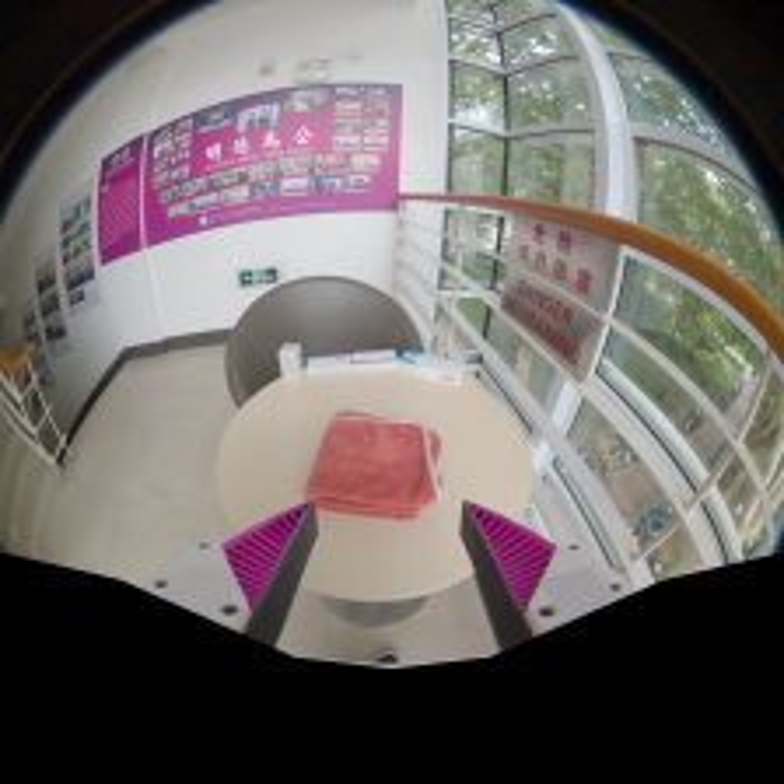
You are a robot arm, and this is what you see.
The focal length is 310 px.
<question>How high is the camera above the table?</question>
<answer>about 41.1 centimeters</answer>
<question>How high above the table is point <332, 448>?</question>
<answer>about 5.1 centimeters</answer>
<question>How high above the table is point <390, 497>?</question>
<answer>about 4.5 centimeters</answer>
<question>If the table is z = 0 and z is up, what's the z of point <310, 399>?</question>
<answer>about 0.0 centimeters</answer>
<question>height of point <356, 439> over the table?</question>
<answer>about 5.2 centimeters</answer>
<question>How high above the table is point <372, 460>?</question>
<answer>about 4.6 centimeters</answer>
